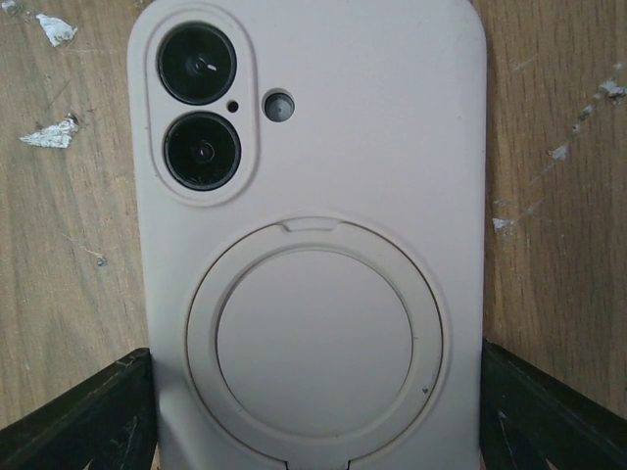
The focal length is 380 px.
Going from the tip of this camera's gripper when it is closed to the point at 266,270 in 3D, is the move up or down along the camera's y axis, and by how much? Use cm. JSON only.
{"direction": "up", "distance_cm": 2.6}

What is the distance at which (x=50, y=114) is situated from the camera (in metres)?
0.091

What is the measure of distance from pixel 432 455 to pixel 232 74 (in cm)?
9.4

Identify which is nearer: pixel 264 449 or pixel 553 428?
pixel 553 428

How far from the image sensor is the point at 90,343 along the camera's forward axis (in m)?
0.098

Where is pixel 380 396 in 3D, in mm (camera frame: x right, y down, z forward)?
(14, 35, 83)

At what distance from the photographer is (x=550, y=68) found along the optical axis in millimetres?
88

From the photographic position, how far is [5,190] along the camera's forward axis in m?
0.094

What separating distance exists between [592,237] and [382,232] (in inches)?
2.14

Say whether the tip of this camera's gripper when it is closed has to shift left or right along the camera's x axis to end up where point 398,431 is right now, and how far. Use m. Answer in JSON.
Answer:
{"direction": "right", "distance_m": 0.018}

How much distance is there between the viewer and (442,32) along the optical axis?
0.255 feet

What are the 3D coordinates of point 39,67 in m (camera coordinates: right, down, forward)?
(-0.066, -0.040, 0.090)

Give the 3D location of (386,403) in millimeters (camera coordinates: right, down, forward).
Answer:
(16, 37, 84)

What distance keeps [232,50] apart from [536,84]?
0.069 meters

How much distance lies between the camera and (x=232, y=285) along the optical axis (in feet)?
0.269

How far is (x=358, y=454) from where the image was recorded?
8.4 cm

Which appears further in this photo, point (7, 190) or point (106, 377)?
point (7, 190)

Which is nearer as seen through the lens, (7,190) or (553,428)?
(553,428)

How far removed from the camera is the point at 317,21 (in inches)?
3.05

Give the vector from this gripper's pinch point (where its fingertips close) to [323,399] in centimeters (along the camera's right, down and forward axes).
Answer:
(0.1, 0.2, -1.2)

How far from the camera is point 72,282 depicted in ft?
0.315

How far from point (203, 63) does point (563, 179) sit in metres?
0.086

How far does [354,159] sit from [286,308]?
3.5 centimetres

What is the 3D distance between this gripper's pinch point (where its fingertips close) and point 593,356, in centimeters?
7.0
